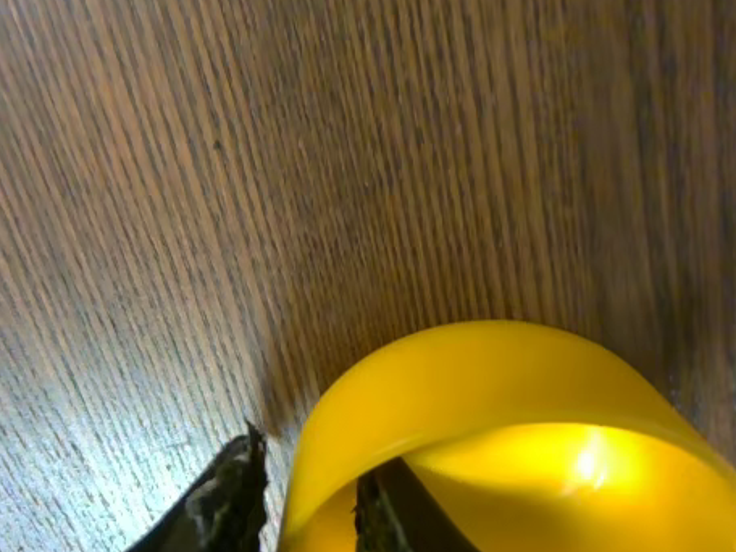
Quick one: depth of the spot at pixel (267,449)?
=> about 4.0 inches
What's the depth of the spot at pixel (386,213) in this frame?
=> about 3.6 inches
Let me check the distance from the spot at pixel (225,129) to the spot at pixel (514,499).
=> about 3.5 inches
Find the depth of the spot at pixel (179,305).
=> about 3.7 inches
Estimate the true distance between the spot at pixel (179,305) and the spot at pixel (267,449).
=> about 1.3 inches
